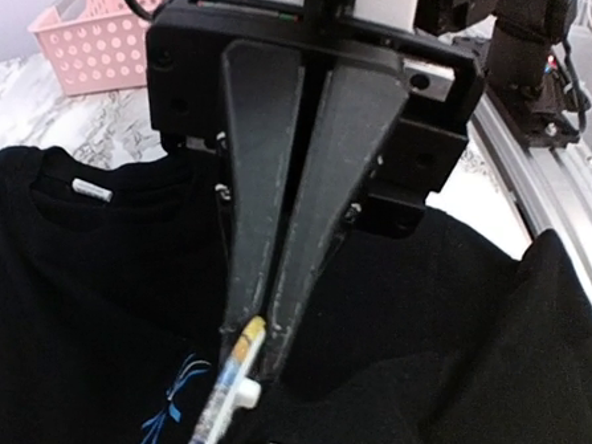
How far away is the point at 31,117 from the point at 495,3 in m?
0.41

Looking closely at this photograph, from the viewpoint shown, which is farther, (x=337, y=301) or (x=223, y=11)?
(x=337, y=301)

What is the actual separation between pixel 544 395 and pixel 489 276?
77 mm

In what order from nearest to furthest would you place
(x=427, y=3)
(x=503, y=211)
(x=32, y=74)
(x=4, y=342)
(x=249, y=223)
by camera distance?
(x=249, y=223) < (x=427, y=3) < (x=4, y=342) < (x=503, y=211) < (x=32, y=74)

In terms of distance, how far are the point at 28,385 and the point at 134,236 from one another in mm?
113

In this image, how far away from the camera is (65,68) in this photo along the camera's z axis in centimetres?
37.6

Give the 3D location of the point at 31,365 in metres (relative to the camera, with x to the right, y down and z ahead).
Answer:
(-0.145, 0.079, 0.211)

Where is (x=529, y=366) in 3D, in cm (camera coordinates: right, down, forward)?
(12.1, 7.2, 20.4)

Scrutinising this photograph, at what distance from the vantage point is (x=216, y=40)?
0.11 metres

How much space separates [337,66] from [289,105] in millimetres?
17

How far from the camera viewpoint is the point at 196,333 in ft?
0.75

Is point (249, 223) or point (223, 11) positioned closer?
point (249, 223)

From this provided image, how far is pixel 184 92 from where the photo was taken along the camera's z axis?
13.0 centimetres

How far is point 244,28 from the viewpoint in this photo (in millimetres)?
112

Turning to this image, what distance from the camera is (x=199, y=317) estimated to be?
23.3 centimetres

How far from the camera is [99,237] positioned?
270 mm

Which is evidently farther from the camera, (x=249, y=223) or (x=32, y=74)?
(x=32, y=74)

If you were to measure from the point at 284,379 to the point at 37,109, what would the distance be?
0.37 metres

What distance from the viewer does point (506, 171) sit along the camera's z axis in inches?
13.41

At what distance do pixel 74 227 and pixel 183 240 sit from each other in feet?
0.26

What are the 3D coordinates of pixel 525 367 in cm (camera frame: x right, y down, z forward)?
(11.8, 7.2, 20.2)

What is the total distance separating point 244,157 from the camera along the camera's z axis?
0.10 m

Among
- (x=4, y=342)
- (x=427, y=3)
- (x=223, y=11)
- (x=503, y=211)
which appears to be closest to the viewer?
(x=223, y=11)
